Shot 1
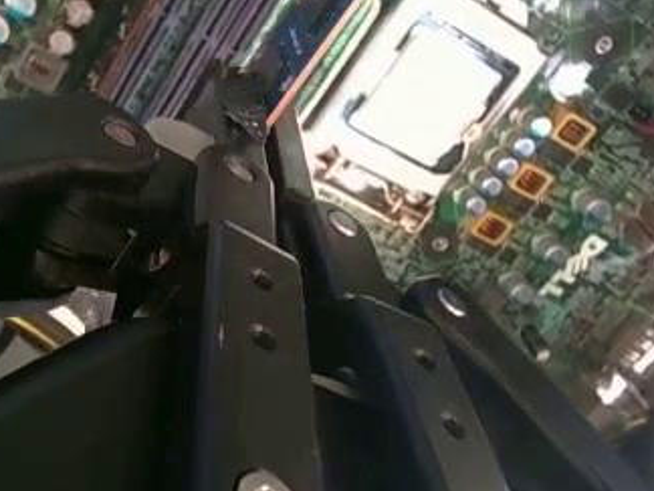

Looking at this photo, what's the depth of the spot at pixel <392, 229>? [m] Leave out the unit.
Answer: 0.252
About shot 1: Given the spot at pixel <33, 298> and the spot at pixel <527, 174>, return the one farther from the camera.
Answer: spot at pixel <527, 174>
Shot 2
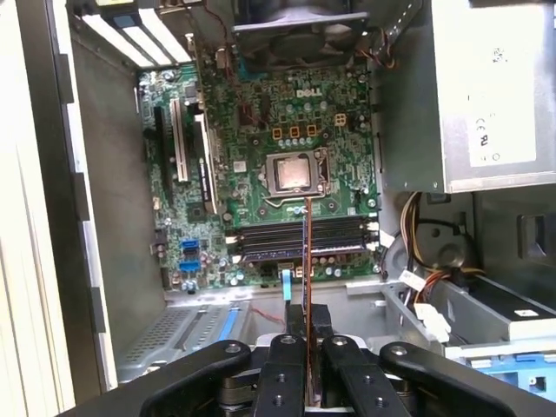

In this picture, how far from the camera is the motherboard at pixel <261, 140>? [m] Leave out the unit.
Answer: 0.369
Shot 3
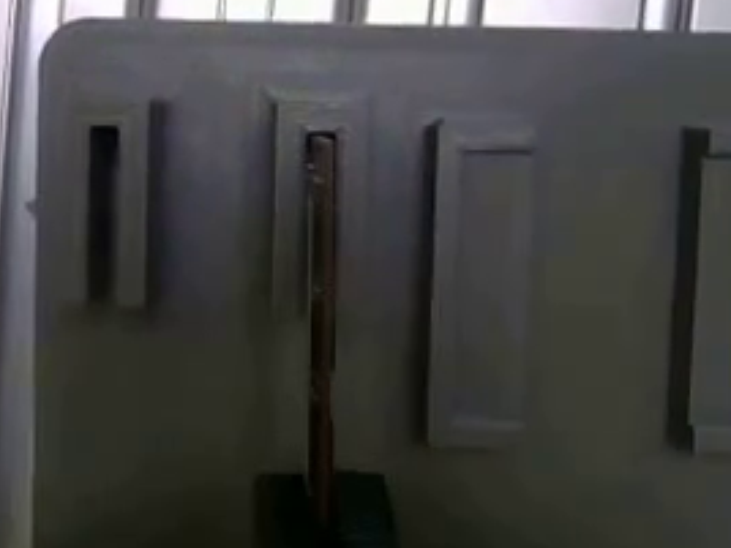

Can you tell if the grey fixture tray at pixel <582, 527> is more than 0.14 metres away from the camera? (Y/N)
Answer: Y
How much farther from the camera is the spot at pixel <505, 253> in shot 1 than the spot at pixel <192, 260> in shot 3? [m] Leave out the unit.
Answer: 0.070
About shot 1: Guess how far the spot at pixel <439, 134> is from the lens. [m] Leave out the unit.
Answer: 0.231
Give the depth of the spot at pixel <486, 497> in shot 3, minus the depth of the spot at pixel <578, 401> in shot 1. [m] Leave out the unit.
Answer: -0.089
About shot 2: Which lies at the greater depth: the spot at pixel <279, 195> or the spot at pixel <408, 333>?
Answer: spot at pixel <279, 195>
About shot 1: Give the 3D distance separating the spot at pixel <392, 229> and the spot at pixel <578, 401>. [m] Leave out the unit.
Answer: 0.099
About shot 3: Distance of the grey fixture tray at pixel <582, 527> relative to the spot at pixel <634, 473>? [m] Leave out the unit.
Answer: 0.014
